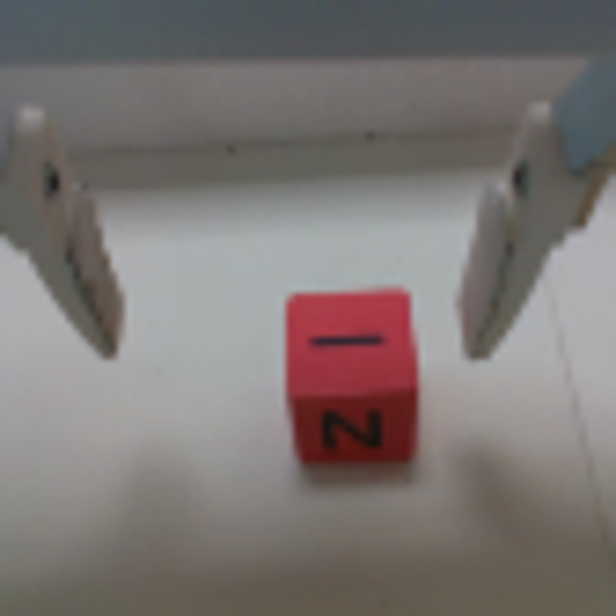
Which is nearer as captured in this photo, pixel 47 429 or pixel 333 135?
pixel 47 429

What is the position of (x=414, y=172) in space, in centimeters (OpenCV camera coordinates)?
(3.8, -5.3, 30.1)

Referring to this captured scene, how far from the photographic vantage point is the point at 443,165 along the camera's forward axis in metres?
0.302

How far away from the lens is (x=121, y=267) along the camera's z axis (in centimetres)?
28.2

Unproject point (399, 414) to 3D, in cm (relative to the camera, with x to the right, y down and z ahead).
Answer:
(2.2, 2.8, 20.5)

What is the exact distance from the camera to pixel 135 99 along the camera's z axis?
30.6cm

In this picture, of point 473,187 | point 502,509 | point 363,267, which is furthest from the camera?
point 473,187

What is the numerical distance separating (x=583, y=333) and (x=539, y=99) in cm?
10.6

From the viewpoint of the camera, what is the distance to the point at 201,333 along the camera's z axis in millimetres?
259

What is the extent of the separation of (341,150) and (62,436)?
15.5 cm

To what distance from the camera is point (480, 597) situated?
19.8 cm

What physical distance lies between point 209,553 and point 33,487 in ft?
0.191

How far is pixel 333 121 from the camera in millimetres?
311

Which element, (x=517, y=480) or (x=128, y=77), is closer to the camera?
(x=517, y=480)

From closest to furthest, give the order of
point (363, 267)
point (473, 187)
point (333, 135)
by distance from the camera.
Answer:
1. point (363, 267)
2. point (473, 187)
3. point (333, 135)

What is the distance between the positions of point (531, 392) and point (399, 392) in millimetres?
57

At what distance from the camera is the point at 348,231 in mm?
284

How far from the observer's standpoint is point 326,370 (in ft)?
0.664

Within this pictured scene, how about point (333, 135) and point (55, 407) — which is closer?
point (55, 407)

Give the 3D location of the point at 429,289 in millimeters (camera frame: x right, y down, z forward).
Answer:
(39, -7, 263)

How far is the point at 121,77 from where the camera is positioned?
0.299m

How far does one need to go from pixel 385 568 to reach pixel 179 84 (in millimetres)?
196

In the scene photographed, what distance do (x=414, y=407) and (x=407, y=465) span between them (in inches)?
1.10
